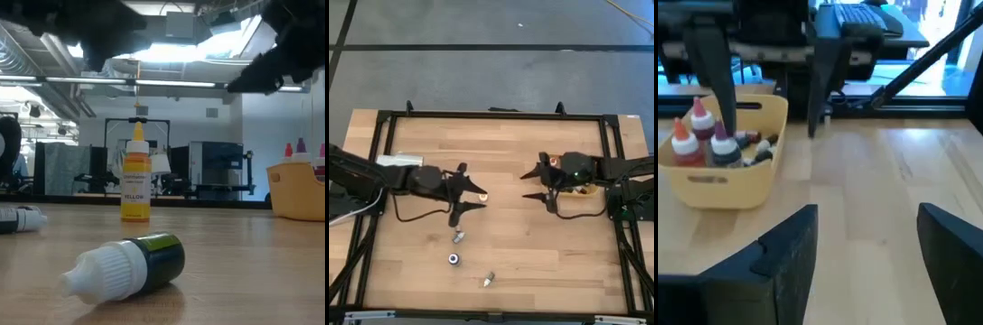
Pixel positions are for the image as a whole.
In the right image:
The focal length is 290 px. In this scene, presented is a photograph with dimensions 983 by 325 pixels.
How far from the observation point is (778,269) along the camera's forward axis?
6.4 centimetres

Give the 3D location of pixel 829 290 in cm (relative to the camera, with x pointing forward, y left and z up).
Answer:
(29.8, -0.9, -13.1)

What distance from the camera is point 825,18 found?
0.947m

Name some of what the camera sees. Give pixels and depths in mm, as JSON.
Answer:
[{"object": "bottle", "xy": [727, 152], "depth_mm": 351}, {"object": "tan tray", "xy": [727, 192], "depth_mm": 360}]

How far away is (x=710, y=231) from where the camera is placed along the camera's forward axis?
1.184ft

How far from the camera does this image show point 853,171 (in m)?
0.455

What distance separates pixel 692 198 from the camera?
1.221 ft

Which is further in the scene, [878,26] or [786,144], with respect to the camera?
[786,144]

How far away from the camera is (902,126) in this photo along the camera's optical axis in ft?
1.859

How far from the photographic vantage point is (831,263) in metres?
0.323

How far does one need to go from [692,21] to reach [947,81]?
9.908 ft

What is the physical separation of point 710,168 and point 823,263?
17.7 cm

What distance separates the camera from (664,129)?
0.552m

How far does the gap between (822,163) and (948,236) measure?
39.8 cm

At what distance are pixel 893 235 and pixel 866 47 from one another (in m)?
0.222

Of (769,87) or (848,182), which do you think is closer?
(848,182)

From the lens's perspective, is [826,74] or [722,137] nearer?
[826,74]

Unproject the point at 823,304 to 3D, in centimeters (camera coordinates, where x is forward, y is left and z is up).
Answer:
(28.6, -0.3, -14.0)
